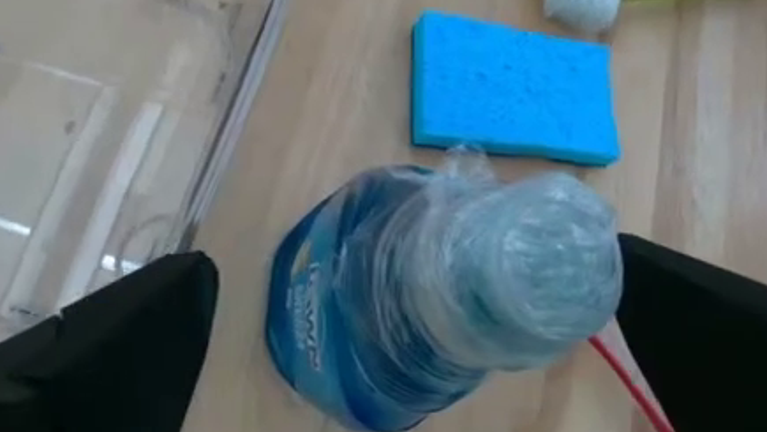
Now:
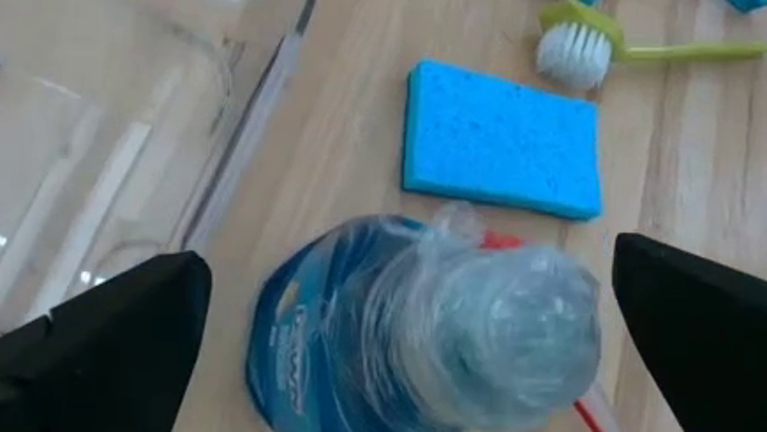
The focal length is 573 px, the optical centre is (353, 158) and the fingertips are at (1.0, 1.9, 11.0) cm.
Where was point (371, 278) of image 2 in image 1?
[381, 225]
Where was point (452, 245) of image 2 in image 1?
[462, 185]
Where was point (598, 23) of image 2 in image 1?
out of view
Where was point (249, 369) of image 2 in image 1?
[268, 333]
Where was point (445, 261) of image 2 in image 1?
[455, 199]
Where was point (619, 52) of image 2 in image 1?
out of view
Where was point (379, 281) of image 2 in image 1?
[389, 227]
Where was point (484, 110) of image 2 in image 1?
[491, 59]
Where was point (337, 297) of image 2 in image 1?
[347, 248]
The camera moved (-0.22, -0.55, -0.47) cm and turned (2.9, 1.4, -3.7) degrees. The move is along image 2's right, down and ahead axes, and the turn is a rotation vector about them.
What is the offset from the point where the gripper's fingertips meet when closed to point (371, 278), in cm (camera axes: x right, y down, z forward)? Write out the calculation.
Same point in image 1: (381, 225)
Lens distortion: small
Without the rotation = (381, 225) rotated by (-2.9, -1.4, 3.7) degrees = (362, 256)
Parallax in y = 256 − 278 = -22 px
Pixels from centre = 256 − 158 = 98 px
Depth = (focal length × move down − pixels from centre × move ahead) / parallax = (573 × (-0.55) − 98 × (-0.47)) / (-22) = (-315.15 − (-46.06)) / (-22) = -269.09 / (-22) = 12.2 cm
Right of the camera = (x − centre x) × depth / focal length = (371 − 353) × 12.2 / 573 = 0.4 cm
Down from the camera = (y − centre y) × depth / focal length = (278 − 158) × 12.2 / 573 = 2.6 cm
Offset = (right, down, depth) − fingertips = (0.4, 2.6, 12.2) − (1.0, 1.9, 11.0) = (-0.6, 0.7, 1.2) cm
If I closed now, would that point be between the fingertips? maybe
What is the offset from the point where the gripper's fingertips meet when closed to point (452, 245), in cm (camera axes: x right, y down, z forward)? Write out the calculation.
Same point in image 1: (462, 185)
Lens distortion: small
Without the rotation = (462, 185) rotated by (-2.9, -1.4, 3.7) degrees = (445, 221)
Parallax in y = 221 − 245 = -24 px
Pixels from centre = 221 − 158 = 63 px
Depth = (focal length × move down − pixels from centre × move ahead) / parallax = (573 × (-0.55) − 63 × (-0.47)) / (-24) = (-315.15 − (-29.61)) / (-24) = -285.54 / (-24) = 11.9 cm
Right of the camera = (x − centre x) × depth / focal length = (452 − 353) × 11.9 / 573 = 2.1 cm
Down from the camera = (y − centre y) × depth / focal length = (245 − 158) × 11.9 / 573 = 1.8 cm
Offset = (right, down, depth) − fingertips = (2.1, 1.8, 11.9) − (1.0, 1.9, 11.0) = (1.1, -0.1, 0.9) cm
If I closed now, would that point be between the fingertips? maybe
